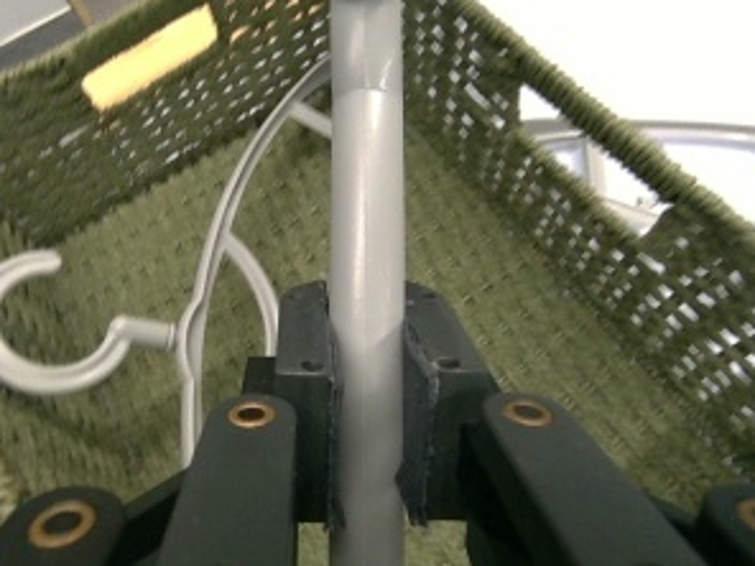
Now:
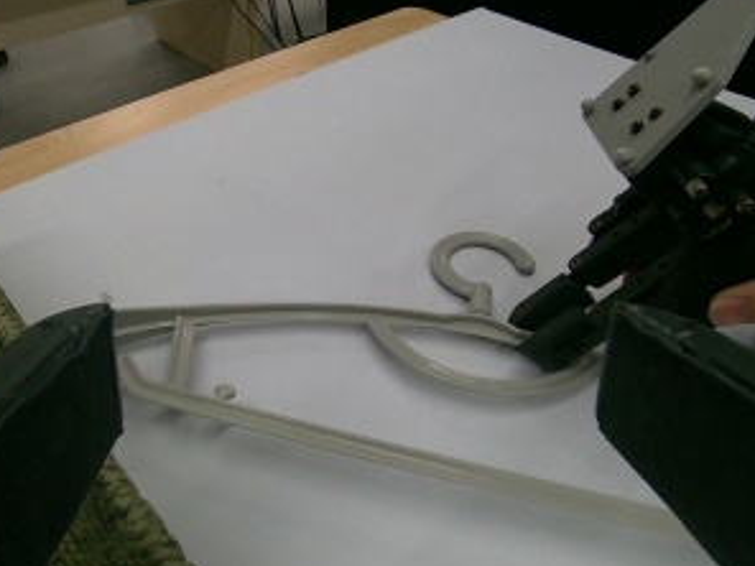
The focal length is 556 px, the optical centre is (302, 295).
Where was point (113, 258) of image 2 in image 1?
hidden
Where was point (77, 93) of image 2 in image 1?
out of view
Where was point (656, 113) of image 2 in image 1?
out of view
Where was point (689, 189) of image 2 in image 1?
out of view
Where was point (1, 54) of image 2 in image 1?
out of view
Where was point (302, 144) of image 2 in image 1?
out of view
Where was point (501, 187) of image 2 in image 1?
out of view
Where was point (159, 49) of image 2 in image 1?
out of view
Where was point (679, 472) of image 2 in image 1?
on the gripper
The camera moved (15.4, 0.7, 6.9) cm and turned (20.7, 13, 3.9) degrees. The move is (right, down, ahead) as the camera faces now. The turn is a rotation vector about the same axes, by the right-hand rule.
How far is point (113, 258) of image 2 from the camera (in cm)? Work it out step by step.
In image 1: hidden, so can't triangulate
Depth ≈ 34.8 cm
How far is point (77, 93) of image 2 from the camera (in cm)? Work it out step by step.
In image 1: out of view, so can't triangulate
Depth ≈ 177.1 cm
